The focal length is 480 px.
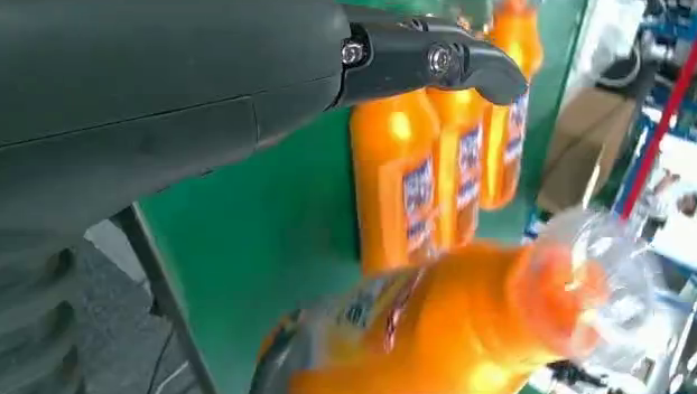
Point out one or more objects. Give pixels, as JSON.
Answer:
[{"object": "held bottle", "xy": [456, 326]}]

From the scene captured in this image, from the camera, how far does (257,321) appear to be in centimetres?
42.4

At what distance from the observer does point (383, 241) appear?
1.478 feet

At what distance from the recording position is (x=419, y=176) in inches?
17.23

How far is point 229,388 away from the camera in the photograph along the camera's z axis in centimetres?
42.5
